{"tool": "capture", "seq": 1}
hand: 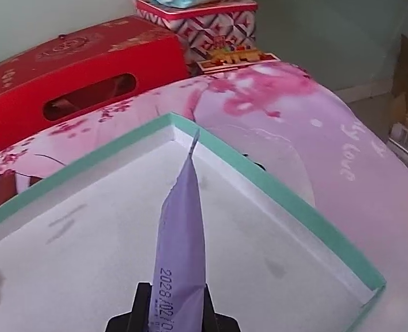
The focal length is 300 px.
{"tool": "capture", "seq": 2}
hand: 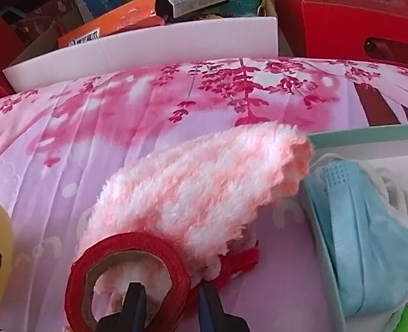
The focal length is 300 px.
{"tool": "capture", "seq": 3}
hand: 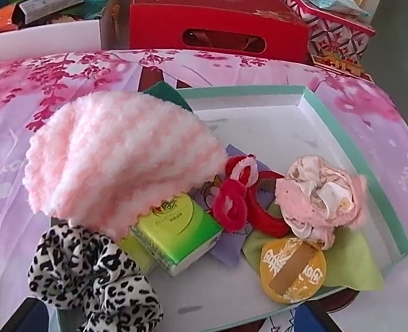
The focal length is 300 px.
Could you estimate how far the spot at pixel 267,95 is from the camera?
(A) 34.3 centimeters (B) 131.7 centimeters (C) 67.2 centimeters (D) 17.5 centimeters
(A) 34.3 centimeters
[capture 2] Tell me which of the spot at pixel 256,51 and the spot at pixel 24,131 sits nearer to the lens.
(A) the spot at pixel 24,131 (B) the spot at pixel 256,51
(A) the spot at pixel 24,131
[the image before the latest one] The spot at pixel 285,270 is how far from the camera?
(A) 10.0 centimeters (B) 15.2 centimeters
(B) 15.2 centimeters
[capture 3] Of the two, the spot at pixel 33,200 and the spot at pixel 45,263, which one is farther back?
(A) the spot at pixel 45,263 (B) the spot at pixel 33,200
(B) the spot at pixel 33,200
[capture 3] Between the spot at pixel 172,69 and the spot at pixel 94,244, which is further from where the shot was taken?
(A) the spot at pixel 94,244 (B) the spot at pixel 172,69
(B) the spot at pixel 172,69
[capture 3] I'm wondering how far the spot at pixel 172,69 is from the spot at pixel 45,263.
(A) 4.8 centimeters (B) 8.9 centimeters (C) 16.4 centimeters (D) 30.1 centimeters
(D) 30.1 centimeters
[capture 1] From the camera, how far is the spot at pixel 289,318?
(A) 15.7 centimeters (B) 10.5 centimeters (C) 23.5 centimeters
(A) 15.7 centimeters
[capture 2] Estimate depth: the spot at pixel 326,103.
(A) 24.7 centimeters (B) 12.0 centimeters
(A) 24.7 centimeters
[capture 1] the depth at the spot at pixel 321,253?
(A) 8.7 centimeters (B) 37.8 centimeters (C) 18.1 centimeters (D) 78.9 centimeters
(C) 18.1 centimeters
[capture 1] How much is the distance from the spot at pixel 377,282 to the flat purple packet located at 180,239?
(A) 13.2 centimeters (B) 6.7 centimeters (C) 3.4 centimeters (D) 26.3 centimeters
(A) 13.2 centimeters
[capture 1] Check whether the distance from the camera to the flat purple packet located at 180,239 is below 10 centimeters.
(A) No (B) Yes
(B) Yes
